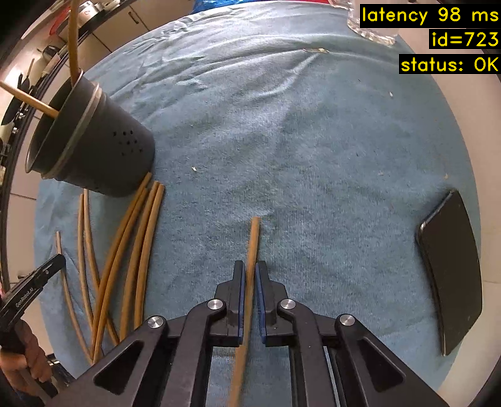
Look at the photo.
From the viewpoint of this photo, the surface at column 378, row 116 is 12.2 cm away.
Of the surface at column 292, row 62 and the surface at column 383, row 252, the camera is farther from the surface at column 292, row 62.
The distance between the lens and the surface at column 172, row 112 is 15.7 cm.
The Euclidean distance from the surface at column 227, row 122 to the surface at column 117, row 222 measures 13.5 cm.
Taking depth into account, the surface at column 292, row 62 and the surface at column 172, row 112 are 12.8 cm apart.
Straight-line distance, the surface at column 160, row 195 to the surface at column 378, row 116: 20.0 cm.
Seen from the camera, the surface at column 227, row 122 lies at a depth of 14.4 cm.
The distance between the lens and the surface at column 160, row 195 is 14.5 cm.
